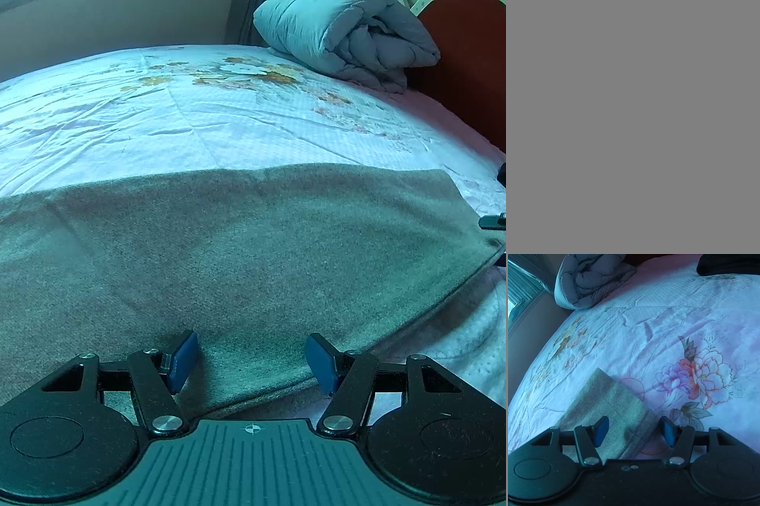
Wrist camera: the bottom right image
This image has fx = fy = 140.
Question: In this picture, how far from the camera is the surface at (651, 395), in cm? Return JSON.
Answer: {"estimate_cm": 17.4}

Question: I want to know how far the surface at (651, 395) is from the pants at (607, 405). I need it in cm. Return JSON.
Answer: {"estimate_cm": 5.4}

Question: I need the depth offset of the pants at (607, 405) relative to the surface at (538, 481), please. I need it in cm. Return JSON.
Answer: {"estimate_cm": 13.3}

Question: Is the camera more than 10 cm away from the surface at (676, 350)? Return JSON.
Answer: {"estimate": true}

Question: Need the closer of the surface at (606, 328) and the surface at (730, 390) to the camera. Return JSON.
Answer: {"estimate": "surface at (730, 390)"}

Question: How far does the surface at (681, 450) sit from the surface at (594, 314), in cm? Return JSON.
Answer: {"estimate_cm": 59.3}

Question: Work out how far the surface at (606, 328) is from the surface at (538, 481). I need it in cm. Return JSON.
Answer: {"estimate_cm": 38.0}

